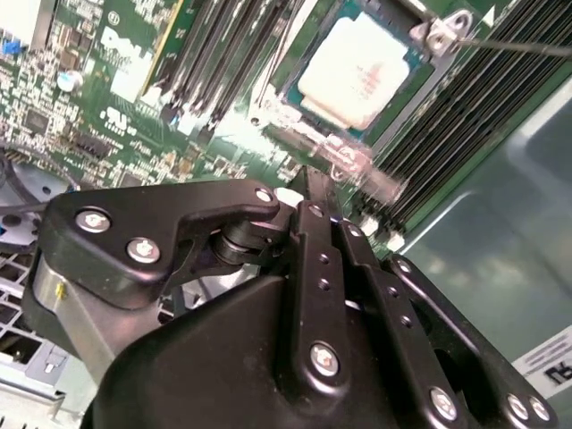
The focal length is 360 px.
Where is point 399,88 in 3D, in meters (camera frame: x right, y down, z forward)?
(0.058, -0.062, 0.179)

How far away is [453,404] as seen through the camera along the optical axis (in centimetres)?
6.8

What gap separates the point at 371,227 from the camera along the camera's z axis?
0.674 ft

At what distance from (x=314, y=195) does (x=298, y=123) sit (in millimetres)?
58

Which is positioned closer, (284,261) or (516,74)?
(284,261)

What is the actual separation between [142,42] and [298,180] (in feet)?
0.343

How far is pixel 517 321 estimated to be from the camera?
0.142 meters

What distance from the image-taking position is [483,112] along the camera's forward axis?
0.604 ft

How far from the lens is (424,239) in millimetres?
217

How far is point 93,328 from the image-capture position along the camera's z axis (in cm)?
6.7

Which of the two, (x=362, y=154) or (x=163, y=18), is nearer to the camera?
(x=163, y=18)

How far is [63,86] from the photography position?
0.177m

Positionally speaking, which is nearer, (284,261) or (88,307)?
(88,307)

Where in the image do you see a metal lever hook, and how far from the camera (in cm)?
[438,34], 16.4 cm

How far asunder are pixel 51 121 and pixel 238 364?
0.197 m

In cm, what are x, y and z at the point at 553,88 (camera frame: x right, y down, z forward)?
(13.7, -6.3, 17.8)

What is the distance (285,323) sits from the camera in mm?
75

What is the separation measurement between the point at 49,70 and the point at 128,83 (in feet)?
0.132

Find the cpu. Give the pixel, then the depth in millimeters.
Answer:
[362, 67], 170 millimeters
